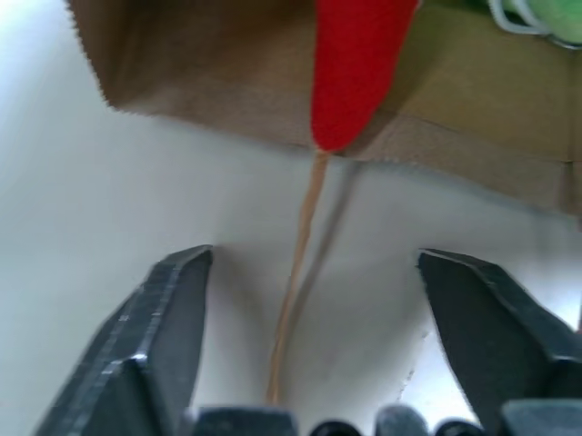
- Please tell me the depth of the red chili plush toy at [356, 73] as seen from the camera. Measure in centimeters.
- 8.8 centimetres.
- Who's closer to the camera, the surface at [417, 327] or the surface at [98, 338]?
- The surface at [98, 338].
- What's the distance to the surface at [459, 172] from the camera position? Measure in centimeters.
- 10.5 centimetres.
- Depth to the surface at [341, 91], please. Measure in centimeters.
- 9.0 centimetres.
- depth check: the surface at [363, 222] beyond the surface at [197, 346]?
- Yes.
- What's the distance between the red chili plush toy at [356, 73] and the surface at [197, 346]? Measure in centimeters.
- 7.5 centimetres.
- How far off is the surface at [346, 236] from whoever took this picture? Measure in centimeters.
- 10.6 centimetres.
